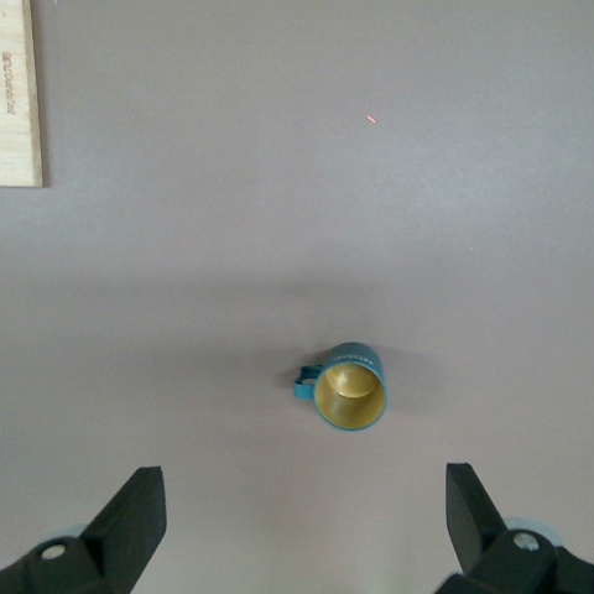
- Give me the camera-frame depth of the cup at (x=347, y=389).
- about 60.9 cm
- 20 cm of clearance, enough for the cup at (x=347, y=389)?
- yes
